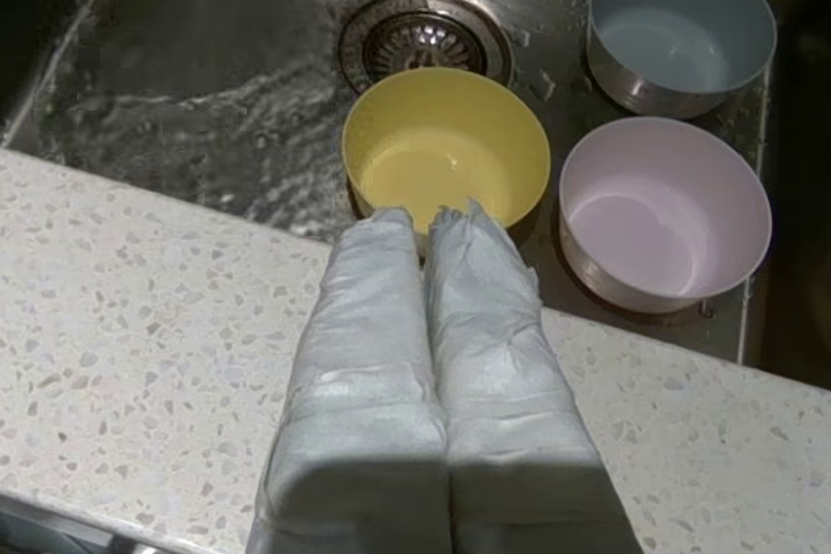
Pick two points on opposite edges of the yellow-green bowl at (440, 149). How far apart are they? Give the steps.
Physical span ≈ 12.0 cm
Edge pixels: (342, 155), (549, 144)
Span in the image = √((549 - 342)² + (155 - 144)²) = 207 px
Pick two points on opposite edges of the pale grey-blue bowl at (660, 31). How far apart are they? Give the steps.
Physical span ≈ 11.5 cm
Edge pixels: (587, 24), (775, 43)
Span in the image = √((775 - 587)² + (43 - 24)²) = 189 px
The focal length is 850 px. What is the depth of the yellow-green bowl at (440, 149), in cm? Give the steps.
Depth = focal length × physical span / span in the image = 850 × 12.0 / 207 = 49.3 cm
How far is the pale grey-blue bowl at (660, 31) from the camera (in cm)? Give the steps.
Depth = focal length × physical span / span in the image = 850 × 11.5 / 189 = 51.7 cm
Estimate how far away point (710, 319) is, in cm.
48.4
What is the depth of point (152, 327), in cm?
23.8
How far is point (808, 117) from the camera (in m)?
0.497
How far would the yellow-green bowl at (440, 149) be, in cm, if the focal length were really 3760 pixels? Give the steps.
Depth = focal length × physical span / span in the image = 3760 × 12.0 / 207 = 218.0 cm
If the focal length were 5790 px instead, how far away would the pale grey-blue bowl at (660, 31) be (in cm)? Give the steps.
Depth = focal length × physical span / span in the image = 5790 × 11.5 / 189 = 352.3 cm
